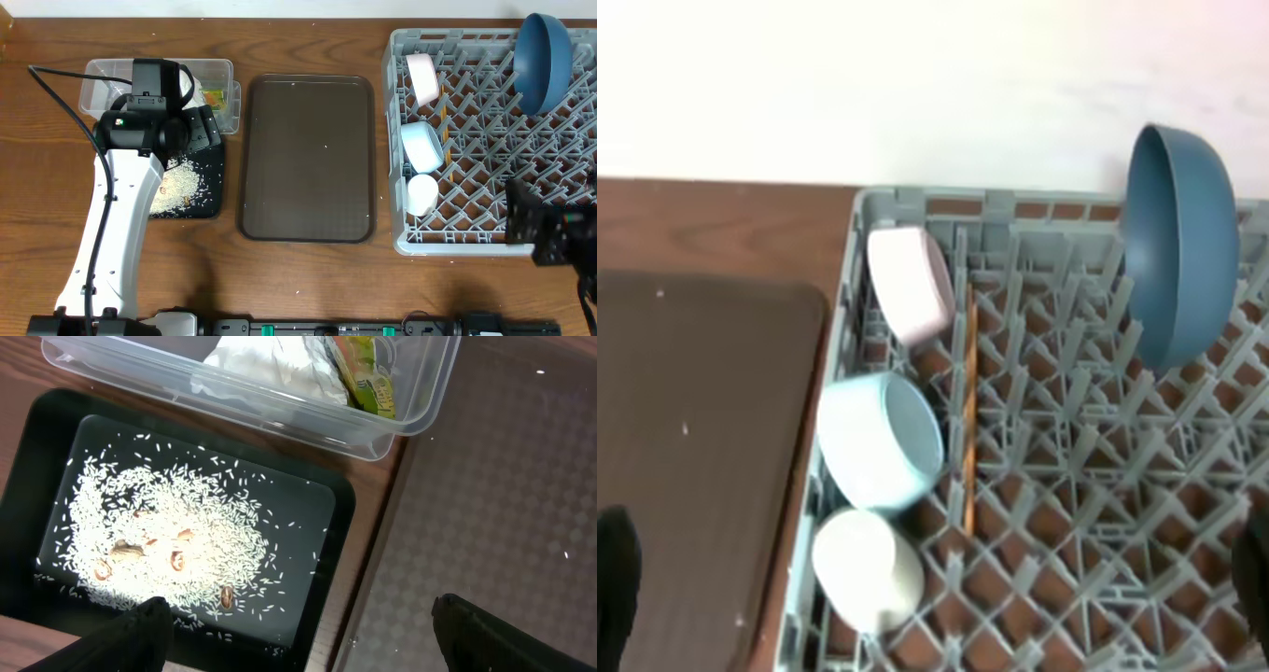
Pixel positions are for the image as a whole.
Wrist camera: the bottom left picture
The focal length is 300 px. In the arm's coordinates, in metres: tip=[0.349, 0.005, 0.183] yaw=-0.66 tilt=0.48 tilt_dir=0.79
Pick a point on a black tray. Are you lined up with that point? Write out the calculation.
Black tray: at (340, 535)
Where the gripper would land: (286, 544)
Gap right in the image ≈ 0.048 m
Gap up in the image ≈ 0.010 m
Image right, in the arm's axes = (cos(yaw), sin(yaw)) = (cos(-0.66), sin(-0.66)) = (0.790, -0.613)
Image up, in the arm's axes = (-sin(yaw), cos(yaw)) = (0.613, 0.790)
Move = gap right * image right + gap up * image up = 0.048 * (0.790, -0.613) + 0.010 * (0.613, 0.790) = (0.044, -0.022) m
New position = tip + move = (0.349, 0.005) + (0.044, -0.022) = (0.393, -0.017) m
Length of the move = sqrt(0.044^2 + (-0.022)^2) = 0.049 m
Lined up (within 0.02 m)? 0.049 >= 0.02, so no
